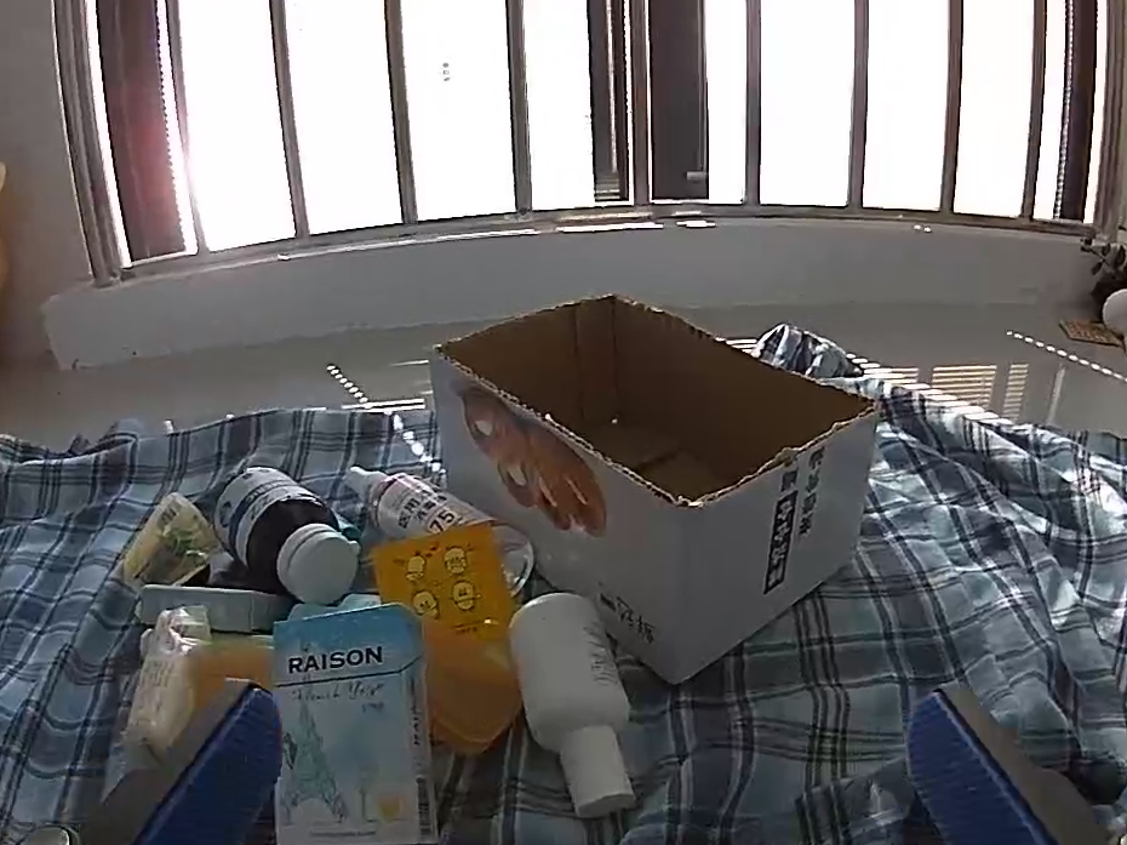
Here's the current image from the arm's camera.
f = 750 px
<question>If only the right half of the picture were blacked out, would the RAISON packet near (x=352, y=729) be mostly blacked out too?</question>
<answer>No.</answer>
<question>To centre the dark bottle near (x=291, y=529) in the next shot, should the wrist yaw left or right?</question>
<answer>Left.</answer>
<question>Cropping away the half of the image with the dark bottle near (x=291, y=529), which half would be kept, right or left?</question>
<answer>Right.</answer>
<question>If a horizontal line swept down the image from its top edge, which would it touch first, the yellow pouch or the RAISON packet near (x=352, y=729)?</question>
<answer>The yellow pouch.</answer>
